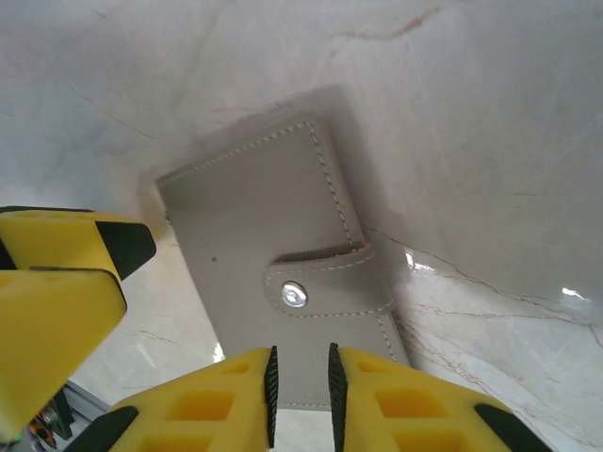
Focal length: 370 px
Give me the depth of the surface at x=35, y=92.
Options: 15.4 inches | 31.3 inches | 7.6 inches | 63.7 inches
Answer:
7.6 inches
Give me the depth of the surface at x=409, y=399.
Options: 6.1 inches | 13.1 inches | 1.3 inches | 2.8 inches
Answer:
2.8 inches
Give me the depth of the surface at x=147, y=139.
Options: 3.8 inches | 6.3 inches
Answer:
6.3 inches
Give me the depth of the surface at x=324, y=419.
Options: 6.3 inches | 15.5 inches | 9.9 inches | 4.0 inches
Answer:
6.3 inches
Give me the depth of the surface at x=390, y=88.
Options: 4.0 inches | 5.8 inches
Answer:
4.0 inches
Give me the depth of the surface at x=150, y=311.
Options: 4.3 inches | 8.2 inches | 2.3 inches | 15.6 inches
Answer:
8.2 inches
